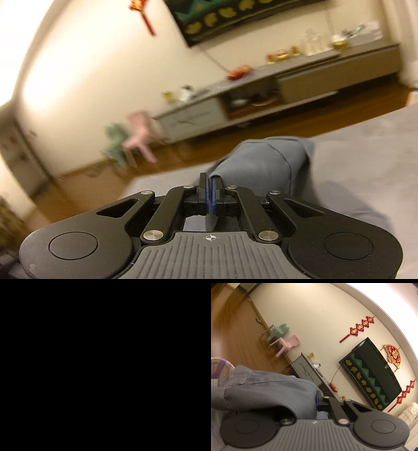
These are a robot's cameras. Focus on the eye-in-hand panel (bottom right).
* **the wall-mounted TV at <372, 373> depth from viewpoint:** 5.3 feet
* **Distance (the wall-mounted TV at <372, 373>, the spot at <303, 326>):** 6.0 feet
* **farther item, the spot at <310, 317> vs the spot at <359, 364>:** the spot at <310, 317>
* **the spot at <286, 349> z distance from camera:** 6.9 feet
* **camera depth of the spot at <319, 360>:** 6.5 feet
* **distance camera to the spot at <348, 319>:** 6.1 feet
